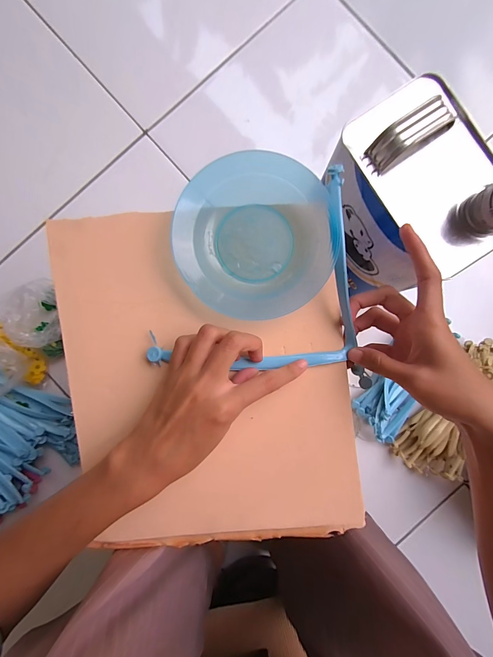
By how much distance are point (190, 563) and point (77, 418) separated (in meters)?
0.206

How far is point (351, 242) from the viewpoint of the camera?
36.1 cm

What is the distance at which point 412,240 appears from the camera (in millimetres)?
221

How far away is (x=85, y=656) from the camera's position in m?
0.177

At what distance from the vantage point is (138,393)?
10.10 inches

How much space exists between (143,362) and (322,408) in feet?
0.528

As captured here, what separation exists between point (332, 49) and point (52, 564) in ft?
2.516

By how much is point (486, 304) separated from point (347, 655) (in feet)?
2.182

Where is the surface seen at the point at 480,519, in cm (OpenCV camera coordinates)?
(19.6, 16.0, 25.0)

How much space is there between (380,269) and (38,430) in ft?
1.752

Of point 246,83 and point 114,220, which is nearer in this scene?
point 114,220

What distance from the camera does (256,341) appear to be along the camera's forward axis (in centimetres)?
23.7

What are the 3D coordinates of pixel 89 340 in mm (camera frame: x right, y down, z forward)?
(-133, 10, 253)

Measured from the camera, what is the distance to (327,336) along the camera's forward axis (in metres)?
0.260

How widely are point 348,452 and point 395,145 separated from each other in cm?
26.6

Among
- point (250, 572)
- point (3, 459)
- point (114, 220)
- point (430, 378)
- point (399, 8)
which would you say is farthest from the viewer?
point (399, 8)

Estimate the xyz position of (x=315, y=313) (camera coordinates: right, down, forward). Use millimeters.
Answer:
(60, -13, 259)

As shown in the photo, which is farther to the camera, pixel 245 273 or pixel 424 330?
pixel 245 273

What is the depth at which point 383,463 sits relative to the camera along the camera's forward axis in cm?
49.7

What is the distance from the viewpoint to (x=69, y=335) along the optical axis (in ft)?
0.834

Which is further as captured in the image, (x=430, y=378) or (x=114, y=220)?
(x=114, y=220)

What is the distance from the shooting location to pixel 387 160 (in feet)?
0.863

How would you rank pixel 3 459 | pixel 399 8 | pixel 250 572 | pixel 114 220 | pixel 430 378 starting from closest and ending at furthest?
pixel 430 378
pixel 114 220
pixel 3 459
pixel 250 572
pixel 399 8
